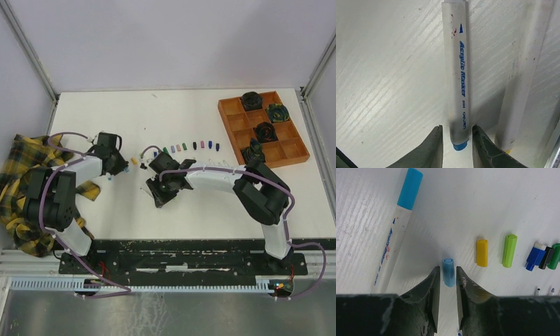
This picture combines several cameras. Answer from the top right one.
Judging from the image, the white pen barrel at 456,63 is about 0.09 m long.
